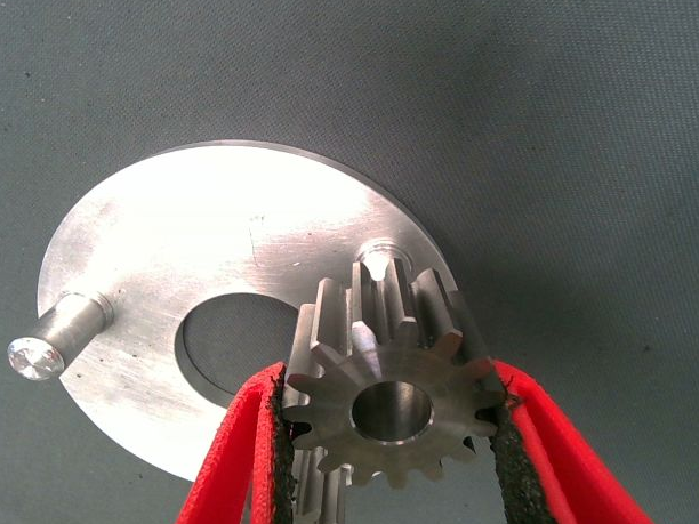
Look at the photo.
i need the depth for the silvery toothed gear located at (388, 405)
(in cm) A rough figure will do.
9 cm
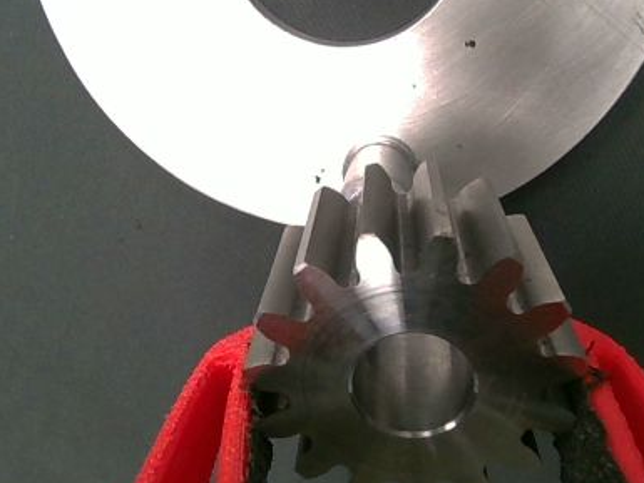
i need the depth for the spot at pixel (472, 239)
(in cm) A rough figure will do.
8 cm
